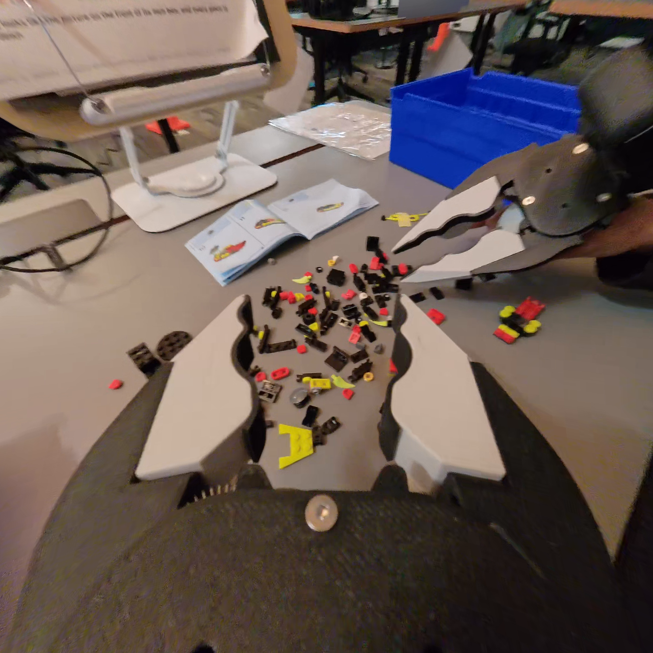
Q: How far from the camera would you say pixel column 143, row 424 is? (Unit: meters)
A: I'd estimate 0.07 meters.
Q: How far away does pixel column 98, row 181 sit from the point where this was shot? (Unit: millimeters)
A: Close to 466 millimeters.
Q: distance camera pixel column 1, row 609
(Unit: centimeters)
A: The depth is 15 centimeters.
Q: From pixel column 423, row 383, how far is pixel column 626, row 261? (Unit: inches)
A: About 13 inches apart.
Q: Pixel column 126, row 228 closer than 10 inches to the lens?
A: No
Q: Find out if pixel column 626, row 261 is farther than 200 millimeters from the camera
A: Yes
